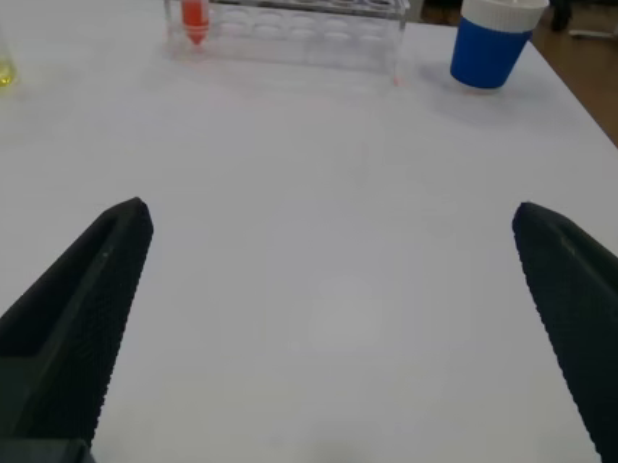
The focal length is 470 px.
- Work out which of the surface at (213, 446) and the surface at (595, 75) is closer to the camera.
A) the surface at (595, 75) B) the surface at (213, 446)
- B
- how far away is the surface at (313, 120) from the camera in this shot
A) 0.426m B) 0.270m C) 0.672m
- A
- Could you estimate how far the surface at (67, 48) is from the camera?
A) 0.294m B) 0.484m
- B
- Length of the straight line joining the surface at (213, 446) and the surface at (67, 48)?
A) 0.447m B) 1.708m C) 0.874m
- A
